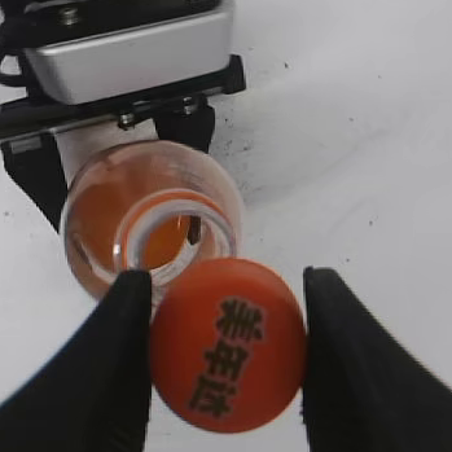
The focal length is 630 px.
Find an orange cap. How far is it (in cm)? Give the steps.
Location: (228, 345)
Endpoints: (228, 259), (228, 431)
Span in pixels = 431 − 259 = 172 px
Physical span ≈ 3.0 cm
Depth = focal length × physical span / span in pixels = 630 × 3.0 / 172 = 11.0 cm
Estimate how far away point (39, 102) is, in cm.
28.2
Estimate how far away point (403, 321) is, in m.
0.42
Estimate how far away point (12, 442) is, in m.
0.07
